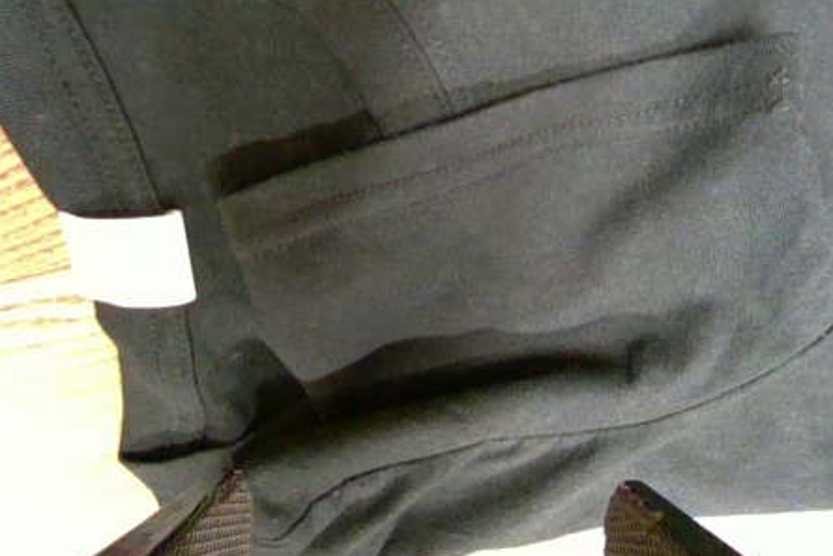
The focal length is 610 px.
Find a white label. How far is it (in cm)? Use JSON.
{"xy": [133, 270], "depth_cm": 18.0}
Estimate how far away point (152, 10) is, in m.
0.144
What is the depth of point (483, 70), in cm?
15.3
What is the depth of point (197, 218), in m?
0.172
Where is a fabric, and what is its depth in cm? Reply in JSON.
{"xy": [540, 171], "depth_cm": 16.8}
